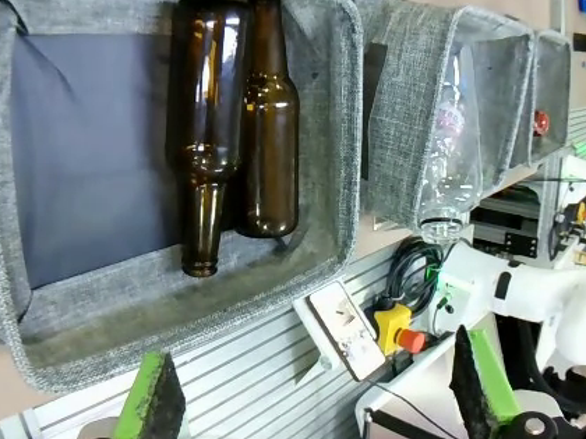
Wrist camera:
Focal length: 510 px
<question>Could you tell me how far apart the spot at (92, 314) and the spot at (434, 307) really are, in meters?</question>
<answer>Roughly 0.849 meters.</answer>
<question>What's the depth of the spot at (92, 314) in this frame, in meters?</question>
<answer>Roughly 0.327 meters.</answer>
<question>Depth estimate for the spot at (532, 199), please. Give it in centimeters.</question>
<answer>Roughly 217.6 centimeters.</answer>
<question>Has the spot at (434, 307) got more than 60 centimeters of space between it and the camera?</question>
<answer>Yes.</answer>
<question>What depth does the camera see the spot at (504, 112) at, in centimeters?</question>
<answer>Roughly 64.5 centimeters.</answer>
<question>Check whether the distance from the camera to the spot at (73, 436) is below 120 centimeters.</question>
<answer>Yes.</answer>
